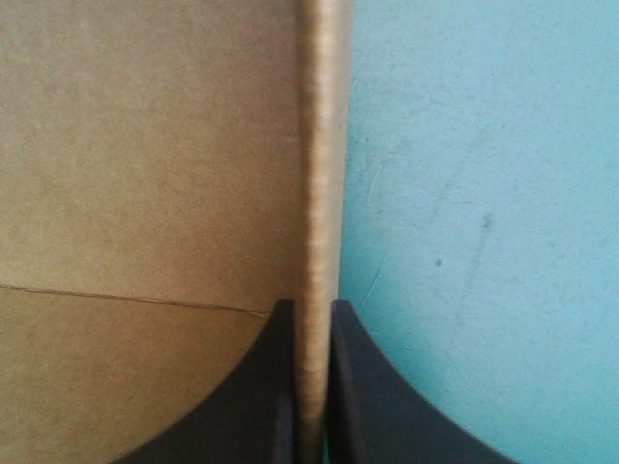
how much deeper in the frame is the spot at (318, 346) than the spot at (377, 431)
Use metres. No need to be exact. 0.02
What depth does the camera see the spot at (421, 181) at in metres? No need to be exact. 0.29
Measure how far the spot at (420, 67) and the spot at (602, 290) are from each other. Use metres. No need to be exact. 0.17
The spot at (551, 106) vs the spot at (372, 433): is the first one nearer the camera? Nope
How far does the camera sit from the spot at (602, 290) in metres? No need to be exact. 0.28
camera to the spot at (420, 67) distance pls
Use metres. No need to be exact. 0.30
